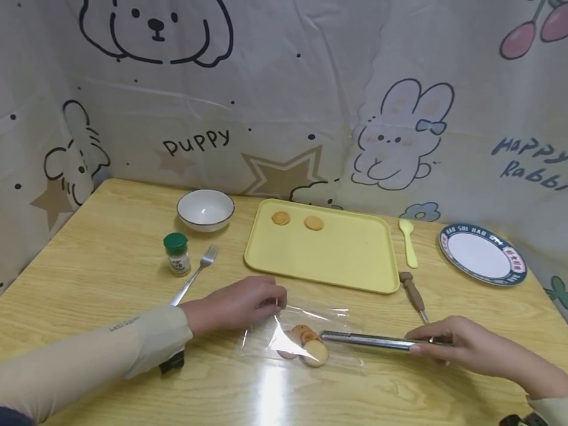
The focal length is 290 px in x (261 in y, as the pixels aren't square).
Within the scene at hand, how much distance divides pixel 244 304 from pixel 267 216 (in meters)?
0.29

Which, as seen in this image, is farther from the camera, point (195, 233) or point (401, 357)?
point (195, 233)

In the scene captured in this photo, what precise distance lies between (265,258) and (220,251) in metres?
0.09

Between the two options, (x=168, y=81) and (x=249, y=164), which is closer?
(x=168, y=81)

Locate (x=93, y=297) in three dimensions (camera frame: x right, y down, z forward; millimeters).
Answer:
(-318, 156, 469)

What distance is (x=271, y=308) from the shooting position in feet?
1.45

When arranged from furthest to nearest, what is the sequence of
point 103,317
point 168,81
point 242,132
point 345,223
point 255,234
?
point 345,223, point 255,234, point 242,132, point 168,81, point 103,317

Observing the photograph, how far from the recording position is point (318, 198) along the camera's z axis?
2.297ft

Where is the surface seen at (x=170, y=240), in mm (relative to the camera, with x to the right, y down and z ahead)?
(-184, 49, 463)

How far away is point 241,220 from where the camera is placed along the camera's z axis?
2.087 feet

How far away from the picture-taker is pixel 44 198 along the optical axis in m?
0.50

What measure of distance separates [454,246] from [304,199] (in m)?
0.36

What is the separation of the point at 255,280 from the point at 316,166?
0.31 meters

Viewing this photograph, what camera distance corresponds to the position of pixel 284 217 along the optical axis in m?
0.66

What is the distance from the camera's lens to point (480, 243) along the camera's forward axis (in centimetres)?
68.7

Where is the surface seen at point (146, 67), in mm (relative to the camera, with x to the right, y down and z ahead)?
(-230, -270, 475)

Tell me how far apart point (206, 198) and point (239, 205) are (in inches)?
3.81

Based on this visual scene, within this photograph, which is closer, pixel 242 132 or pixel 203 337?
pixel 203 337

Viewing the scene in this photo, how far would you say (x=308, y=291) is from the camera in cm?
53.9

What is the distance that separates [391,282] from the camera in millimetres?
572

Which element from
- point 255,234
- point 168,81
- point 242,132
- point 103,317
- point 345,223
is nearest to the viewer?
point 103,317

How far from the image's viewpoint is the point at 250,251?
1.903ft

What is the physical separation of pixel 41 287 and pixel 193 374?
1.015 feet
